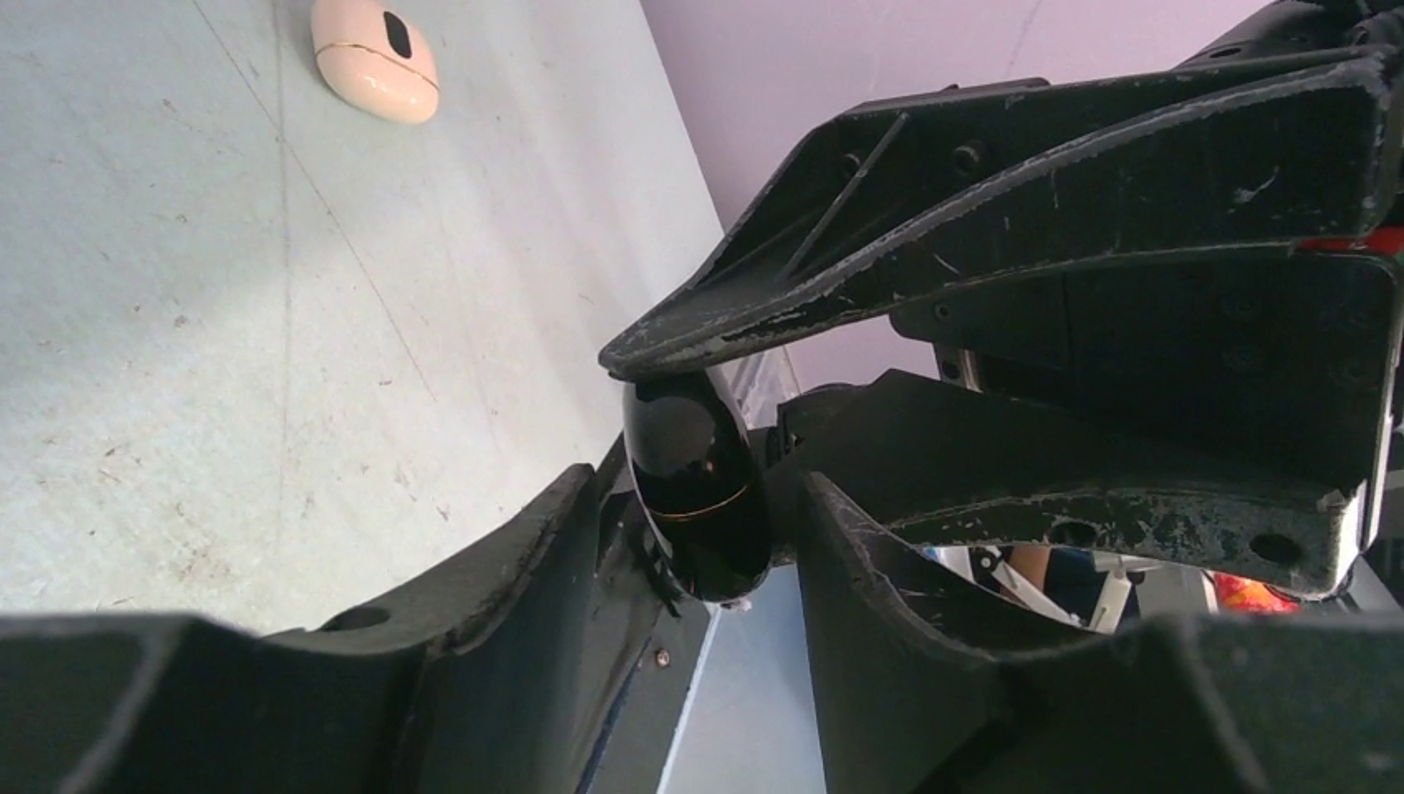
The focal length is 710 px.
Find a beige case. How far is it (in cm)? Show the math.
Pixel: (373, 48)
Edges: (317, 62), (432, 62)
Size in the image = 432 − 317 = 115 px
Physical size ≈ 4.6 cm
Depth = focal length × physical size / size in the image = 710 × 4.6 / 115 = 28.4 cm
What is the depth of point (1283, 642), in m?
0.034
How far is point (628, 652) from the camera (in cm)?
39.1
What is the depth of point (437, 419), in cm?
29.9
